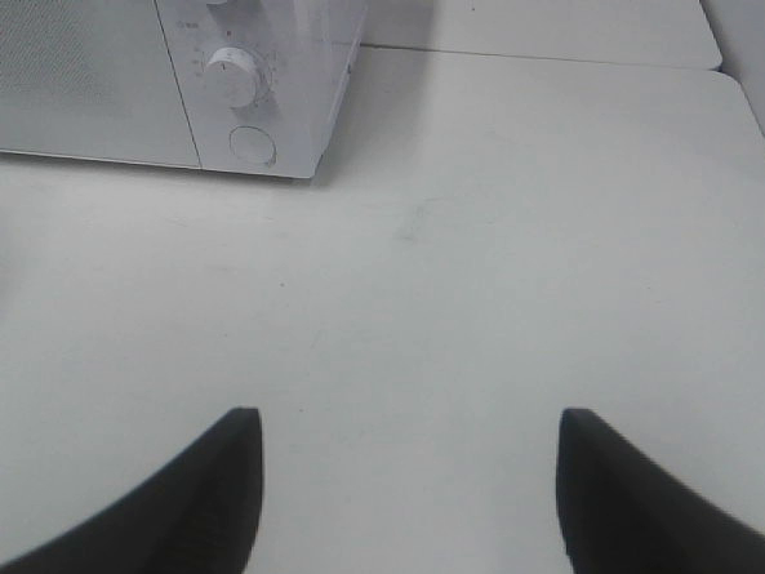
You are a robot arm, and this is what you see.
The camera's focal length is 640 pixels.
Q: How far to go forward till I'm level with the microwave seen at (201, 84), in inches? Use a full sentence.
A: The fingertips would draw level with the microwave seen at (201, 84) after a forward move of 15.4 in.
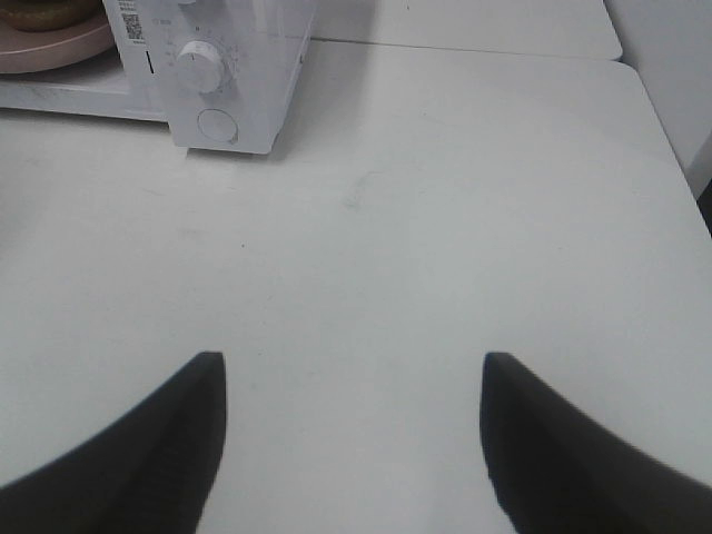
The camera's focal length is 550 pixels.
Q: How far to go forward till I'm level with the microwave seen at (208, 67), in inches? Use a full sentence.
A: The fingertips would draw level with the microwave seen at (208, 67) after a forward move of 14.2 in.
